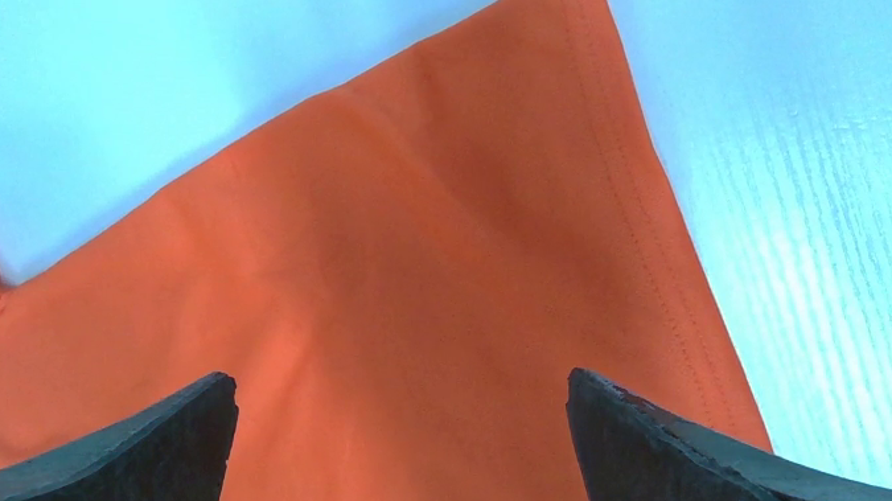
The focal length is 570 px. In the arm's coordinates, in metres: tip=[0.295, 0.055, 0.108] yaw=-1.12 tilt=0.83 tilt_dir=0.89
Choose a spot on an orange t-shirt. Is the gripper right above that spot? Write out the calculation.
Orange t-shirt: pixel (423, 249)
Where the gripper would land: (500, 326)
Offset right in the picture ≈ -0.034 m
Offset up in the picture ≈ 0.032 m
Picture right, in the arm's axes = (cos(yaw), sin(yaw)) = (cos(-1.12), sin(-1.12)) = (0.436, -0.900)
Picture up, in the arm's axes = (-sin(yaw), cos(yaw)) = (0.900, 0.436)
Move = offset right * picture right + offset up * picture up = -0.034 * (0.436, -0.900) + 0.032 * (0.900, 0.436) = (0.014, 0.045) m
Goal = tip + move = (0.295, 0.055) + (0.014, 0.045) = (0.309, 0.100) m
Distance to move = sqrt(0.014^2 + 0.045^2) = 0.047 m
Lined up (within 0.02 m)? 0.047 >= 0.02, so no
